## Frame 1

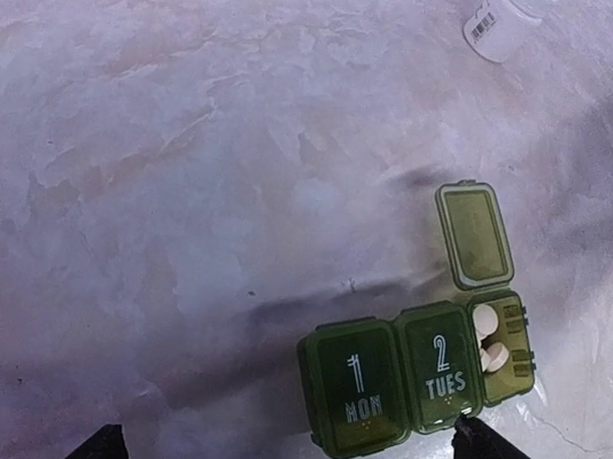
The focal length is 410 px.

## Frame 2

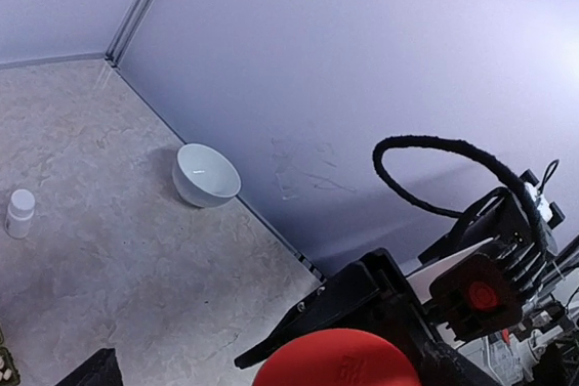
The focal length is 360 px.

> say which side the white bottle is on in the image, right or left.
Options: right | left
left
